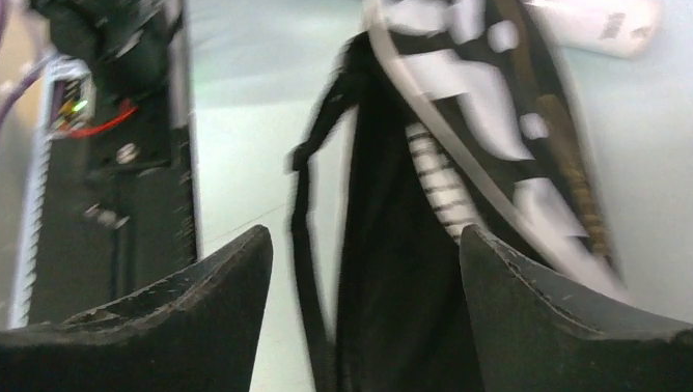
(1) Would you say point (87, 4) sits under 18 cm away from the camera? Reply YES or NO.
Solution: NO
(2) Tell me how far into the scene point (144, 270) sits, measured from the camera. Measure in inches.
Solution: 14.3 in
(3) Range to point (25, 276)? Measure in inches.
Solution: 14.0 in
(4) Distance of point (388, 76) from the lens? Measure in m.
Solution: 0.243 m
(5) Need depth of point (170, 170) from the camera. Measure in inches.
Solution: 15.8 in
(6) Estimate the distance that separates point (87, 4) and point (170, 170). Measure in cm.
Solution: 14.5 cm
